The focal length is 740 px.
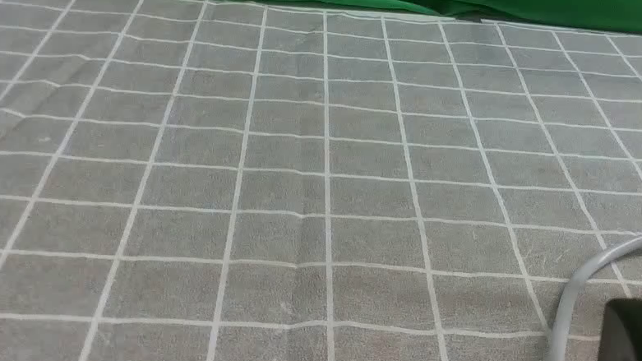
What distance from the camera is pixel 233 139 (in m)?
0.437

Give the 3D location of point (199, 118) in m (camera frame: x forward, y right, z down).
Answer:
(0.453, -0.073, -0.037)

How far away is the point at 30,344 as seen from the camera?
0.311 meters

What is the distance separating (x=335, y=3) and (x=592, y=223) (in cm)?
30.0

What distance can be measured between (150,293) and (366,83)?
229mm

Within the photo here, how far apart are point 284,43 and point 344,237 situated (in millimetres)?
215

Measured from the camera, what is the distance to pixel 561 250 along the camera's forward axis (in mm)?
373

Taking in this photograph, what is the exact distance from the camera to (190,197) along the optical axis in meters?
0.391

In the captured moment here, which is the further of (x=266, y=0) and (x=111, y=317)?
(x=266, y=0)

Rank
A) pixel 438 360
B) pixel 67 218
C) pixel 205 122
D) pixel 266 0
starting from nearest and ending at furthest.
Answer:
1. pixel 438 360
2. pixel 67 218
3. pixel 205 122
4. pixel 266 0

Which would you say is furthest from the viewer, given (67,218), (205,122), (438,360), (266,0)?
(266,0)

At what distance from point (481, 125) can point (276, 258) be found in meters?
0.181

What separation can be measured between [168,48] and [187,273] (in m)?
0.228

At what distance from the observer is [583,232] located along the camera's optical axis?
0.387 m

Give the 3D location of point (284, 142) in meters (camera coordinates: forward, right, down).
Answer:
(0.439, -0.022, -0.022)

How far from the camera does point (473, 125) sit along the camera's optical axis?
1.534 feet

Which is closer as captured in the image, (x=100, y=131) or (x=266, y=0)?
(x=100, y=131)

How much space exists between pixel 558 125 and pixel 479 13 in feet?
0.565

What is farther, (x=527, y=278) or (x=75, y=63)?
(x=75, y=63)

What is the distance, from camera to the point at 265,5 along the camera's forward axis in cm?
59.3

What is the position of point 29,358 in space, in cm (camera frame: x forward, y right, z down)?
(30.6, -11.5, 7.0)

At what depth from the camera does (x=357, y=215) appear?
0.388m

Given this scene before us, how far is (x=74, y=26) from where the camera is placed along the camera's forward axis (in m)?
0.541
